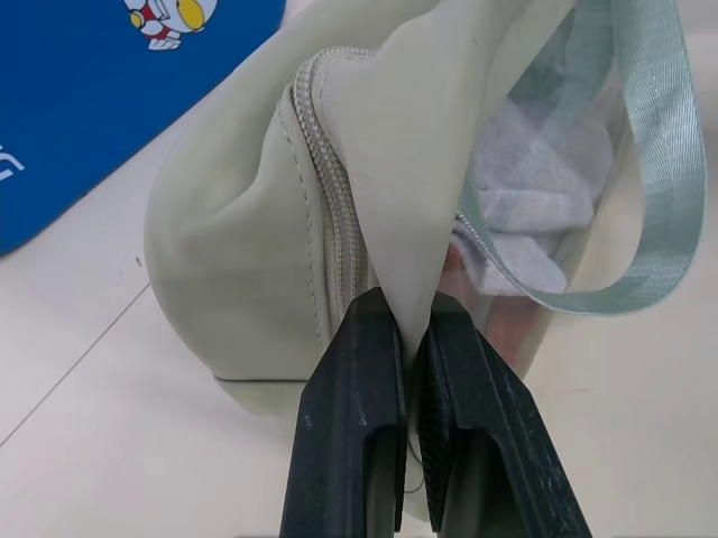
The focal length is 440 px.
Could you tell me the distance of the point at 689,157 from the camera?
157 mm

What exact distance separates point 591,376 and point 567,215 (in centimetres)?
6.8

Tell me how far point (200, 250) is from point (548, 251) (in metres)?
0.141

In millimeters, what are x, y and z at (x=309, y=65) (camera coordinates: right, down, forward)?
(-10, -42, 88)

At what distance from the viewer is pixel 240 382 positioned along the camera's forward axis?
13.7cm

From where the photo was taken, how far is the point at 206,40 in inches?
14.31

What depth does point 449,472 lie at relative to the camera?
2.54 inches

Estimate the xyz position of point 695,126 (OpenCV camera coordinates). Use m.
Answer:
(0.120, -0.052, 0.155)

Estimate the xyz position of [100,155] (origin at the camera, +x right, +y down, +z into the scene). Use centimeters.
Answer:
(-19.5, -8.8, 33.0)

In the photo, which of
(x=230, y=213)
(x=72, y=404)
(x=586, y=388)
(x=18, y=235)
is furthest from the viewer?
(x=18, y=235)

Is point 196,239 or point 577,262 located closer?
point 196,239

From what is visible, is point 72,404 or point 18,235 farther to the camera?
point 18,235

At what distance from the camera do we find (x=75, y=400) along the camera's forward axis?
235mm

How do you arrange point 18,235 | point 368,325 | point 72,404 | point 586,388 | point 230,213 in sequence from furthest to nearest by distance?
point 18,235, point 72,404, point 586,388, point 230,213, point 368,325

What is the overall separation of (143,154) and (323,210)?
31.8 cm

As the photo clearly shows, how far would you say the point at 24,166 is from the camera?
29.4 cm

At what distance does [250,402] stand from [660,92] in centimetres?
18.6

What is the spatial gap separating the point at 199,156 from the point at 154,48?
0.955ft

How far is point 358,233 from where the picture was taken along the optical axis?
0.092 metres

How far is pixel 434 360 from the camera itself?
67mm

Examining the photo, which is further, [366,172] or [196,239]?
[196,239]

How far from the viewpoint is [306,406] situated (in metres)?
0.065

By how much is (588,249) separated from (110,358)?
0.262 metres
